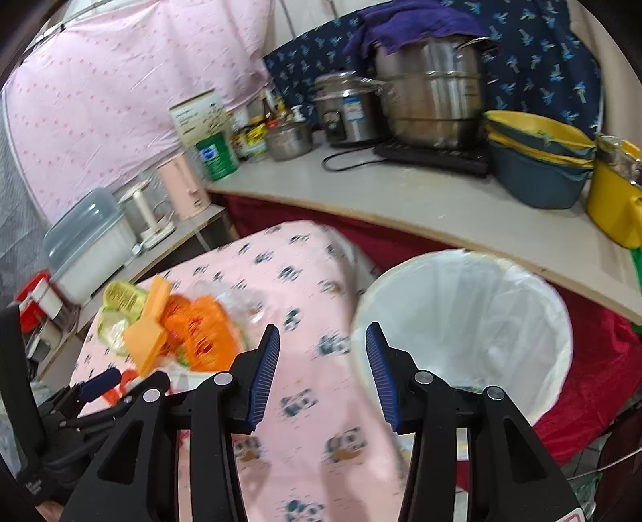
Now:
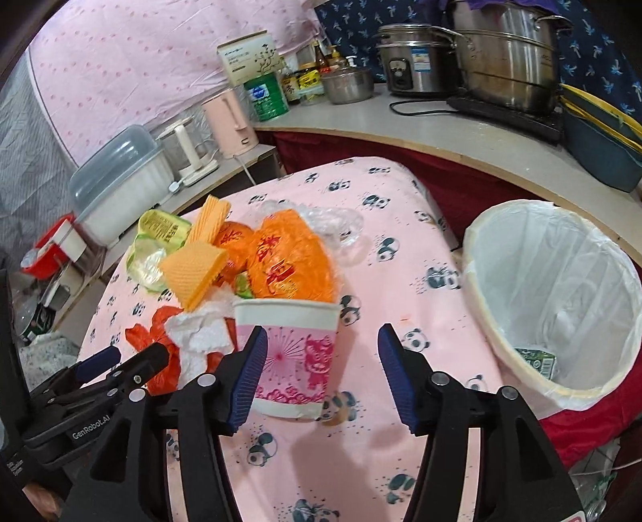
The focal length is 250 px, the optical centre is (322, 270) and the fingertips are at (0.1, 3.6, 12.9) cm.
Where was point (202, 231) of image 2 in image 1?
[152, 307]
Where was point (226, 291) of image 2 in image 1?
[171, 359]
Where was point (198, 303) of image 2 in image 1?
[149, 369]
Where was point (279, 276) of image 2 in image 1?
[203, 349]
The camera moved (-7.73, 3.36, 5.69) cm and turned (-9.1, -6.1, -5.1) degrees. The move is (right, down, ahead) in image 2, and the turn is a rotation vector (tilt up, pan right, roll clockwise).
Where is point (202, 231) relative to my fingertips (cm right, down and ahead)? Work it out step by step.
Same point in image 1: (152, 307)
Lens distortion: too large to triangulate
Depth: about 30.8 cm
Right of the camera: about -16.3 cm
Down from the camera: about -5.3 cm
Offset = (right, down, depth) - fingertips = (-16.3, -5.3, 30.8) - (0.1, 3.6, 12.9) = (-16.4, -8.9, 17.9) cm
Between the fingers? no
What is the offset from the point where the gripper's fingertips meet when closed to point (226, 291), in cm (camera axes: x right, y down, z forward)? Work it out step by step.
Same point in image 1: (171, 359)
Lens distortion: too large to triangulate
Depth: about 24.0 cm
Right of the camera: about -9.7 cm
Down from the camera: about 2.2 cm
Offset = (right, down, depth) - fingertips = (-9.7, 2.2, 24.0) - (0.1, 3.6, 12.9) = (-9.8, -1.4, 11.1) cm
Between the fingers? no
